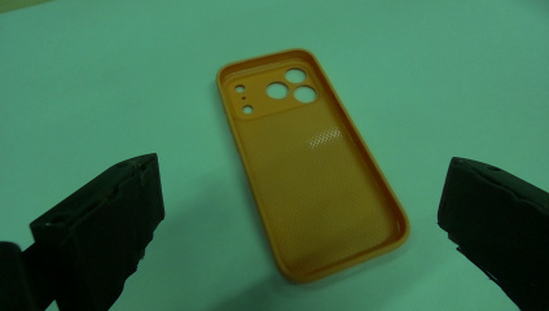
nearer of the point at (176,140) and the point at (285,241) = the point at (285,241)
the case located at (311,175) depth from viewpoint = 17.3 cm
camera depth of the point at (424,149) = 18.4 cm
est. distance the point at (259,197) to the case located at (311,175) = 3.5 cm
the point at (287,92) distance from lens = 20.7 cm
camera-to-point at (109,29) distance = 24.4 cm
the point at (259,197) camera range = 16.6 cm
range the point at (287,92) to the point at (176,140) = 8.6 cm
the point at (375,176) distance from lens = 17.1 cm
